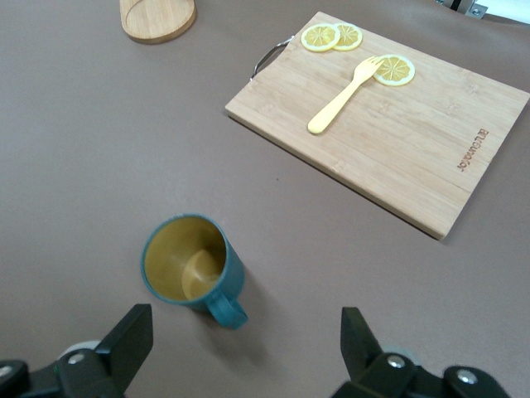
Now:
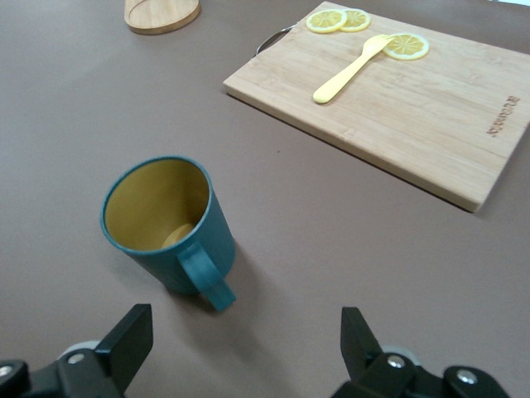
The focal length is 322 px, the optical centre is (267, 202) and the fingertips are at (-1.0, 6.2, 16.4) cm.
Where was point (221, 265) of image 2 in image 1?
[234, 292]
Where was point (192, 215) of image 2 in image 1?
[206, 243]
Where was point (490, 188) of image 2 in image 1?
[454, 221]
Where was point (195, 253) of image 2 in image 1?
[218, 299]
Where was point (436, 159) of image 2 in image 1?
[412, 193]
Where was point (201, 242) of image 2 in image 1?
[222, 289]
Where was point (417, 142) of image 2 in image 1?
[397, 175]
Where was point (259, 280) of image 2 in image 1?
[264, 298]
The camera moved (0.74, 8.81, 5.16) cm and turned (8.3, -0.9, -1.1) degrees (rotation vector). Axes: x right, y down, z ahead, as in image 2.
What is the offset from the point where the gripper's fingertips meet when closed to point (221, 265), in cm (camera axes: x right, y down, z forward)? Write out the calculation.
Same point in image 1: (234, 292)
Lens distortion: small
With the camera's turn undone = (234, 292) rotated by (-8.3, 0.9, 1.1) degrees = (235, 344)
Shift in y = 344 - 265 = 79 px
Pixels from centre = 344 - 202 = 142 px
Depth = (focal length * move down - pixels from centre * move ahead) / shift = (322 * 8.81 - 142 * 5.16) / 79 = (2836.82 - 732.72) / 79 = 2104.1 / 79 = 26.6 cm
Right of the camera = (x - centre x) * depth / focal length = (221 - 267) * 26.6 / 322 = -3.8 cm
Down from the camera = (y - centre y) * depth / focal length = (265 - 202) * 26.6 / 322 = 5.2 cm
From the fingertips = (right, down, depth) - fingertips = (-3.8, 5.2, 26.6) - (-1.0, 6.2, 16.4) = (-2.8, -1.0, 10.2) cm
Between the fingers? no
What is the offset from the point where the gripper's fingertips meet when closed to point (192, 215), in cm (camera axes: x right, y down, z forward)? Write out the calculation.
Same point in image 1: (206, 243)
Lens distortion: small
With the camera's turn undone = (206, 243) rotated by (-8.3, 0.9, 1.1) degrees = (208, 290)
Shift in y = 290 - 215 = 75 px
Pixels from centre = 290 - 202 = 88 px
Depth = (focal length * move down - pixels from centre * move ahead) / shift = (322 * 8.81 - 88 * 5.16) / 75 = (2836.82 - 454.08) / 75 = 2382.74 / 75 = 31.8 cm
Right of the camera = (x - centre x) * depth / focal length = (192 - 267) * 31.8 / 322 = -7.4 cm
Down from the camera = (y - centre y) * depth / focal length = (215 - 202) * 31.8 / 322 = 1.3 cm
From the fingertips = (right, down, depth) - fingertips = (-7.4, 1.3, 31.8) - (-1.0, 6.2, 16.4) = (-6.4, -4.9, 15.4) cm
Between the fingers? no
